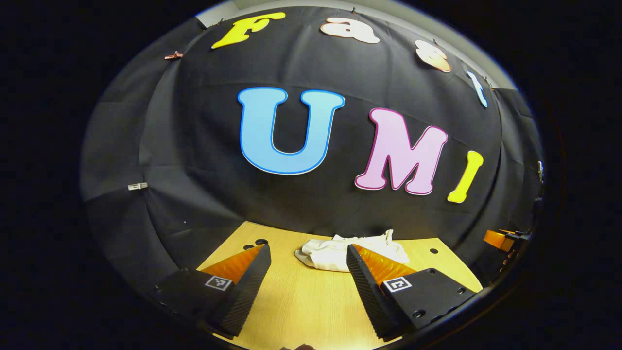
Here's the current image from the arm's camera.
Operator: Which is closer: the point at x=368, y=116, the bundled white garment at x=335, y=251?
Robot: Comparing the point at x=368, y=116 with the bundled white garment at x=335, y=251, the nearer to the camera is the point at x=368, y=116.
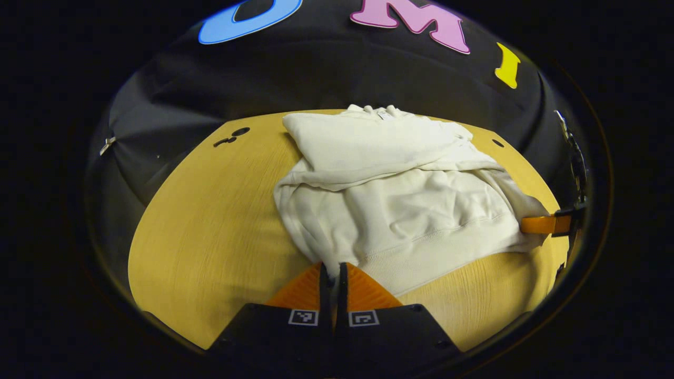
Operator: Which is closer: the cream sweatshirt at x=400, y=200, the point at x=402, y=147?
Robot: Comparing the cream sweatshirt at x=400, y=200 with the point at x=402, y=147, the nearer to the camera is the cream sweatshirt at x=400, y=200.
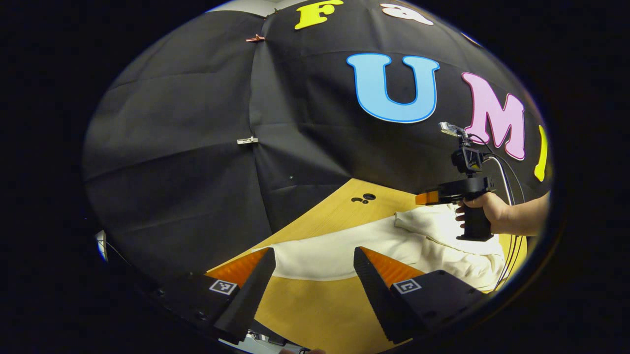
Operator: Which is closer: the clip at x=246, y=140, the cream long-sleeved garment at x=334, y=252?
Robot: Comparing the clip at x=246, y=140 with the cream long-sleeved garment at x=334, y=252, the nearer to the camera is the cream long-sleeved garment.
